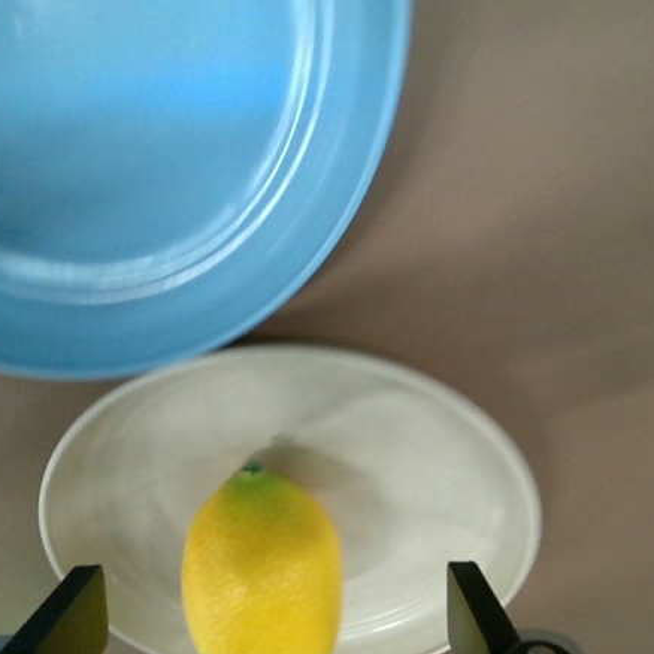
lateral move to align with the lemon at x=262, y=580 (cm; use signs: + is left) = +0.7
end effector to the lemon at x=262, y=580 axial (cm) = 2.5
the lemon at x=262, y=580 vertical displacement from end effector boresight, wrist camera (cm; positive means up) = -1.6
